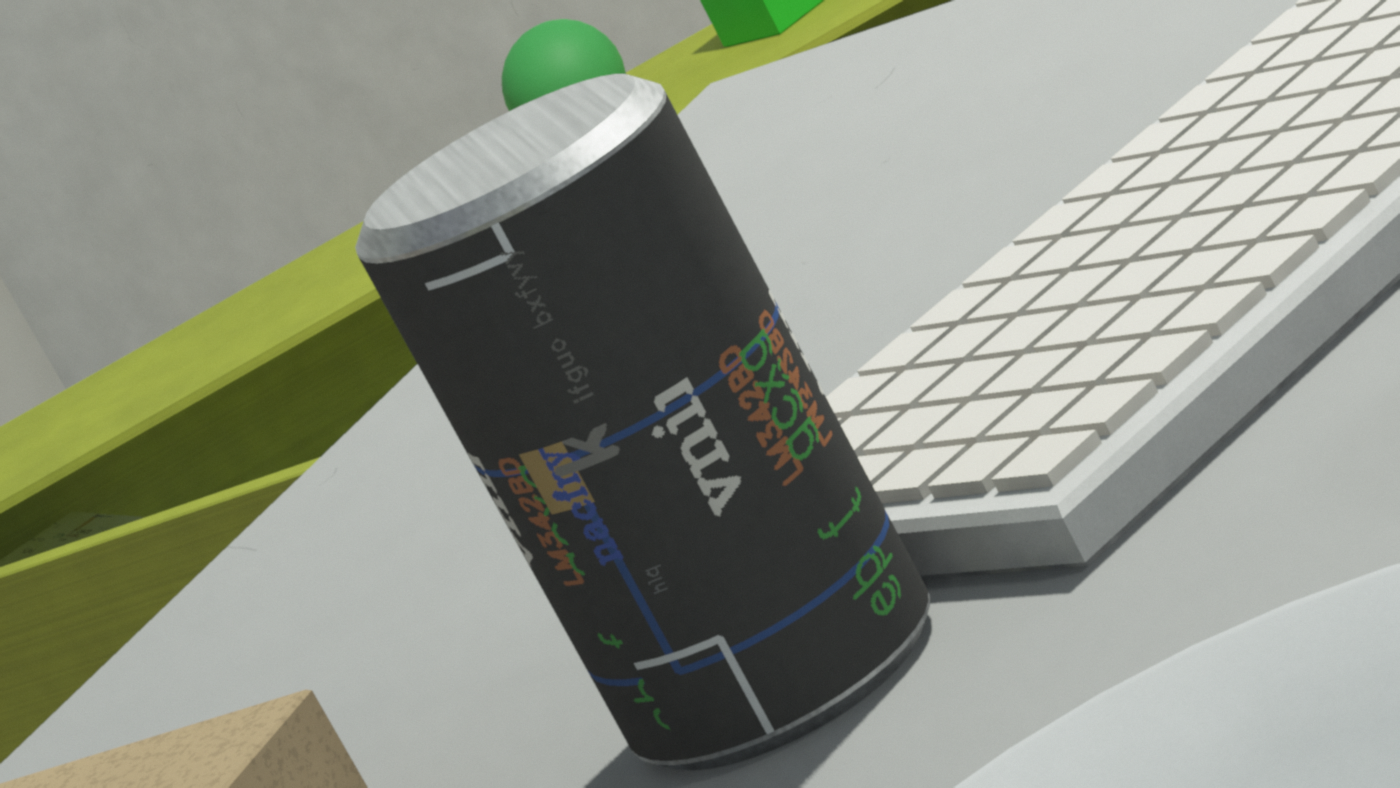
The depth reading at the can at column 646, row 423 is 835 mm.
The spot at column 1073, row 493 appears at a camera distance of 865 mm.
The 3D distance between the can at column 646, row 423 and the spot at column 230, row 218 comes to 3590 mm.
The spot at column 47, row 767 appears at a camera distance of 1077 mm.
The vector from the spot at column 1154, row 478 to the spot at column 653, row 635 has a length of 105 mm.
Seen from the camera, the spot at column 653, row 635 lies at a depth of 850 mm.
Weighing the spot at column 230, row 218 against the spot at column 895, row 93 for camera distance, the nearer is the spot at column 895, row 93.
